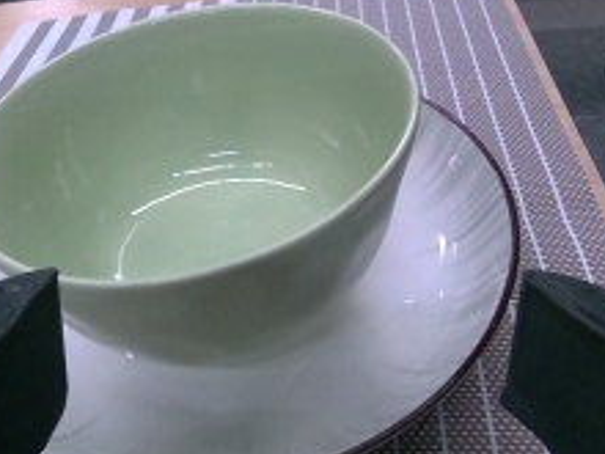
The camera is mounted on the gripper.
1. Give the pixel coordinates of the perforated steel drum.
I can't spot any perforated steel drum.
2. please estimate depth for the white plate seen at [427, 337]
The depth of the white plate seen at [427, 337] is 17.4 centimeters.
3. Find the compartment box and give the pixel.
I can't find the compartment box in this picture.
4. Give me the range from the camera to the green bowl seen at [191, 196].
Looking through the camera, the green bowl seen at [191, 196] is about 21.7 centimeters away.
